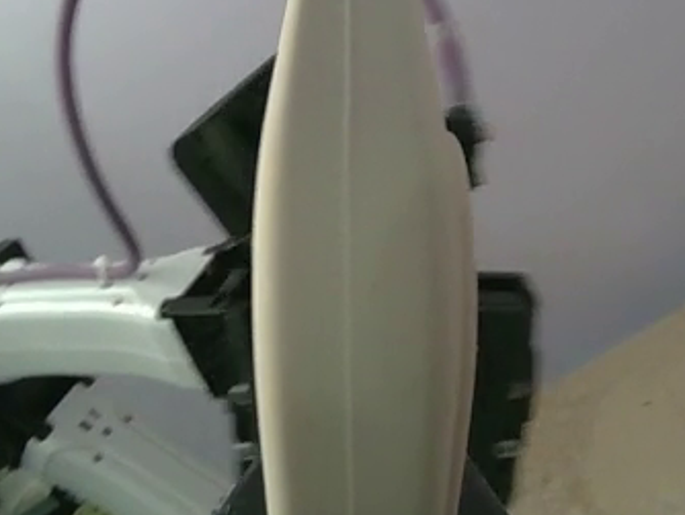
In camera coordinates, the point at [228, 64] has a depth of 73 centimetres.
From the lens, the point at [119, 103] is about 76 centimetres away.
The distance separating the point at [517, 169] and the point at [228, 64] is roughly 29 centimetres.
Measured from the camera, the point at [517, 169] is 76 centimetres away.
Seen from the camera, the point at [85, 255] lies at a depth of 83 centimetres.
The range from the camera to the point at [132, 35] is 73 centimetres.
